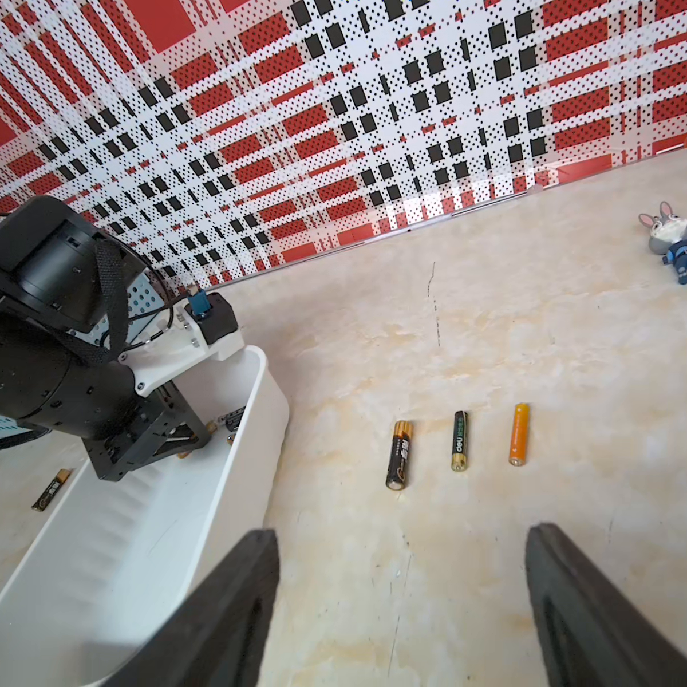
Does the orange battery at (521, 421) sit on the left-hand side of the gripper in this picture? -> Nope
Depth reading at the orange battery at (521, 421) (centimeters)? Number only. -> 27.7
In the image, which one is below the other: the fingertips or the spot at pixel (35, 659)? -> The spot at pixel (35, 659)
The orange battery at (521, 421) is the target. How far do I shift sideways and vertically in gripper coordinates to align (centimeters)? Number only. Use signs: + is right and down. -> (8.8, 8.5)
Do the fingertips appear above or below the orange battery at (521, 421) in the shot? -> Below
